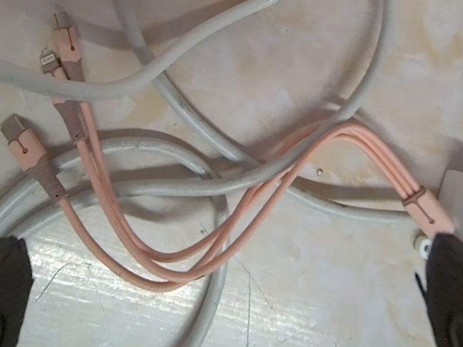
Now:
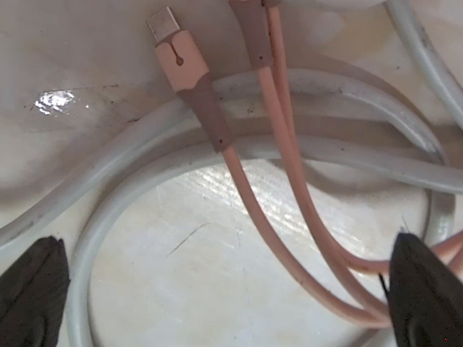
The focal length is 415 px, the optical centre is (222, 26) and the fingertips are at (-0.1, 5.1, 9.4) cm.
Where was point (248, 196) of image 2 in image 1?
[84, 232]
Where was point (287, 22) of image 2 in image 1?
[95, 110]
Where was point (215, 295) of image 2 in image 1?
[78, 320]
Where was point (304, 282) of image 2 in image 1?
[137, 282]
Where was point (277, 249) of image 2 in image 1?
[113, 266]
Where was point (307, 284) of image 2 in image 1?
[140, 283]
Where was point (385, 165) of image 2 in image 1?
[173, 187]
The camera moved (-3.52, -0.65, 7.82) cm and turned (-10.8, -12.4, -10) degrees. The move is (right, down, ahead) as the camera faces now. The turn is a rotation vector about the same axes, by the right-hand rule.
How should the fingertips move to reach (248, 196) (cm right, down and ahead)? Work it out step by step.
Same point in image 1: (84, 232)
Lens distortion: small
Without the rotation = (84, 232) rotated by (10.8, 12.4, 10) degrees = (161, 118)
Shift in x = 161 - 248 = -87 px
Pixels from centre = 161 - 222 = -61 px
Depth = (focal length × move right - pixels from centre × move ahead) / shift = (415 × (-3.52) - (-61) × 7.82) / (-87) = (-1460.8 - (-477.02)) / (-87) = -983.78 / (-87) = 11.3 cm
Right of the camera ≈ 0.7 cm
Down from the camera ≈ 4.3 cm
From the fingertips = (right, down, depth) - fingertips = (0.7, 4.3, 11.3) - (-0.1, 5.1, 9.4) = (0.8, -0.8, 1.9) cm
Between the fingers? no
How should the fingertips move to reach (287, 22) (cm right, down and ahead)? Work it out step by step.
Same point in image 1: (95, 110)
Lens distortion: small
Without the rotation = (95, 110) rotated by (10.8, 12.4, 10) degrees = (184, 15)
Shift in x = 184 - 287 = -103 px
Pixels from centre = 184 - 222 = -38 px
Depth = (focal length × move right - pixels from centre × move ahead) / shift = (415 × (-3.52) - (-38) × 7.82) / (-103) = (-1460.8 - (-297.16)) / (-103) = -1163.64 / (-103) = 11.3 cm
Right of the camera = (x - centre x) × depth / focal length = (287 - 222) × 11.3 / 415 = 1.8 cm
Down from the camera = (y - centre y) × depth / focal length = (22 - 26) × 11.3 / 415 = -0.1 cm
From the fingertips = (right, down, depth) - fingertips = (1.8, -0.1, 11.3) - (-0.1, 5.1, 9.4) = (1.9, -5.2, 1.9) cm
Between the fingers? no
